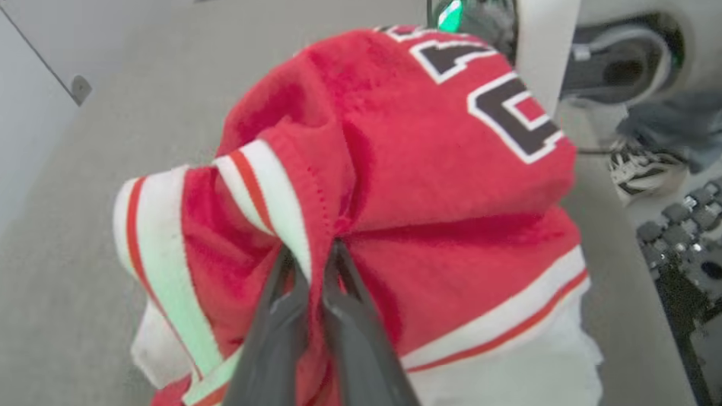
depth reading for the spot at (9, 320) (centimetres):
22.5
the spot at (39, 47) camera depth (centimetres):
42.6
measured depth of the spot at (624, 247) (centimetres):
26.7
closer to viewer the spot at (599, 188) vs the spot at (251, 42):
spot at (599, 188)
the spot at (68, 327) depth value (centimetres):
21.8
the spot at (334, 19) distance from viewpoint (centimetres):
40.6
